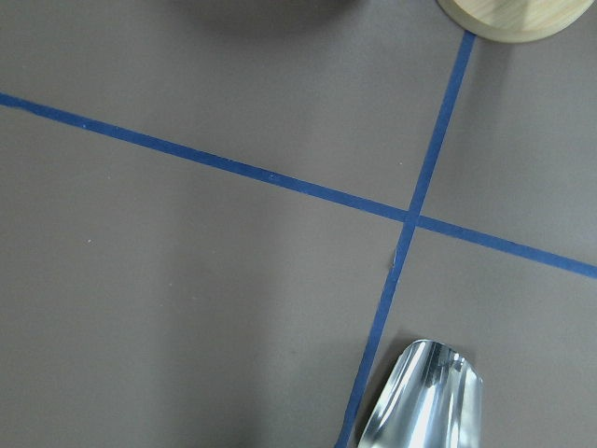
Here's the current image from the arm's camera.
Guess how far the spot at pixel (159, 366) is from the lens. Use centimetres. 38.0 centimeters
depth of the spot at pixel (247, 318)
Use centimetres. 37.6 centimeters
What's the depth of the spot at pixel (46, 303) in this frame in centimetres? 37.8 centimeters
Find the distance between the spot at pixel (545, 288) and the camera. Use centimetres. 37.1 centimeters
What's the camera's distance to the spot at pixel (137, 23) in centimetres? 36.4 centimeters
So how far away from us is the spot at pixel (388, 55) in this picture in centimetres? 36.3 centimeters
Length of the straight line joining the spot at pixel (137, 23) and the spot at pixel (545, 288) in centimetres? 41.5 centimeters
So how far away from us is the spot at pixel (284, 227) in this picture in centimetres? 37.2 centimeters
